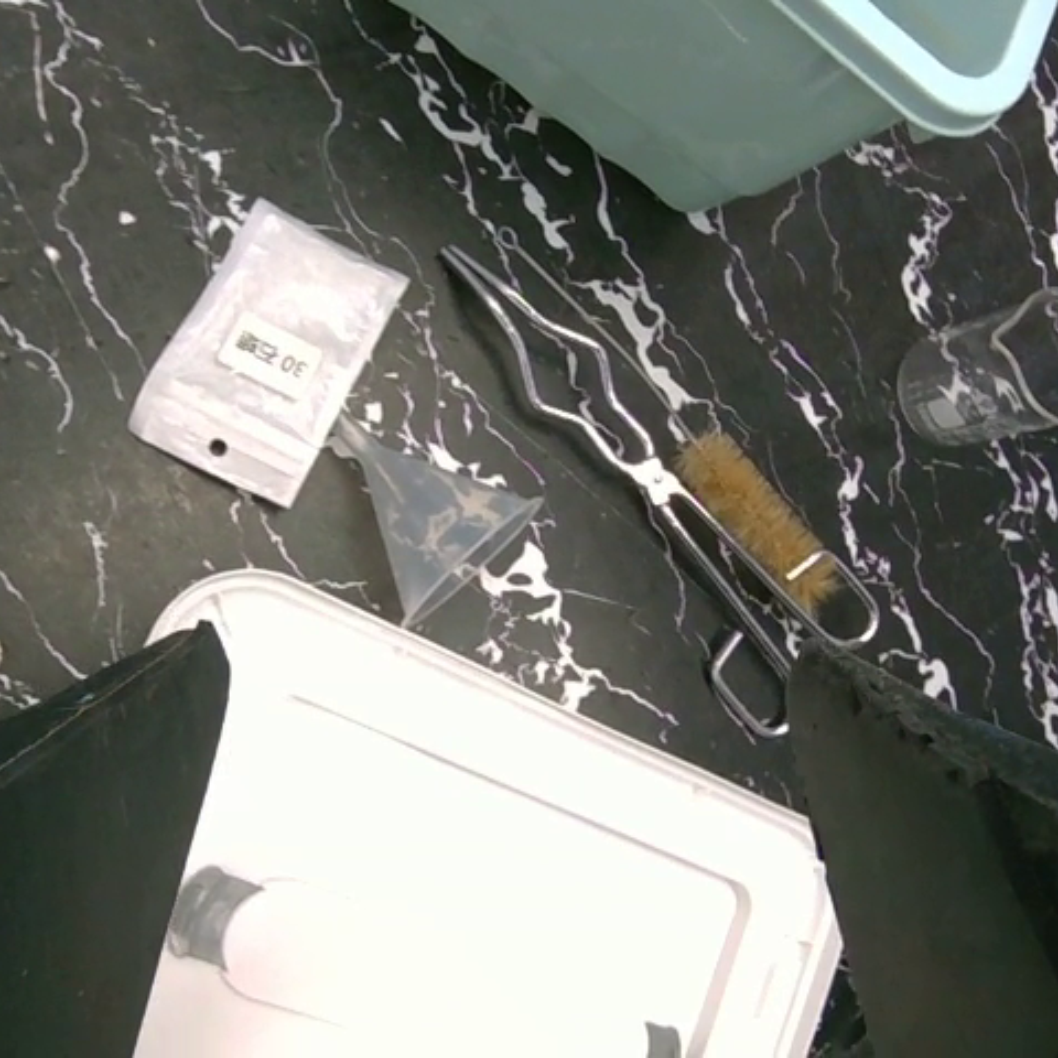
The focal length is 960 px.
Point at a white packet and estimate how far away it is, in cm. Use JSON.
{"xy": [267, 351], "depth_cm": 31.8}
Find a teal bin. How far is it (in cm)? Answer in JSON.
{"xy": [715, 89], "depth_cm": 30.7}
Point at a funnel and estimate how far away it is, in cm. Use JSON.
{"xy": [450, 519], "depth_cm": 34.7}
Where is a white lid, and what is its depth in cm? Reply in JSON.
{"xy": [534, 893], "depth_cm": 34.8}
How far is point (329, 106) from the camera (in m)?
0.346
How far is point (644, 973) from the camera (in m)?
0.364
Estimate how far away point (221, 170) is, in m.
0.328
